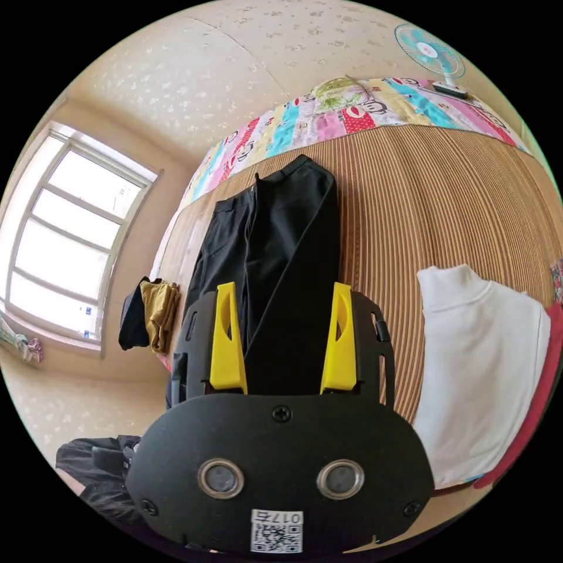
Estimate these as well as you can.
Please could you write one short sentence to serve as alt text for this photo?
A gripper with yellow fingers reaches over clothes laid out on a bed in a bright room.

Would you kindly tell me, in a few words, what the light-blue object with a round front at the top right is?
An electric fan

How far would I have to move to get from the surface at x=414, y=350 to the spot at x=282, y=258 in a straight line?
266 mm

Does the spot at x=282, y=258 sit beyond the 200 mm mark from the camera? Yes or no?
yes

In this picture, how far from the camera is the surface at x=237, y=184?
546 mm

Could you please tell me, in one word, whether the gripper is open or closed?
Open

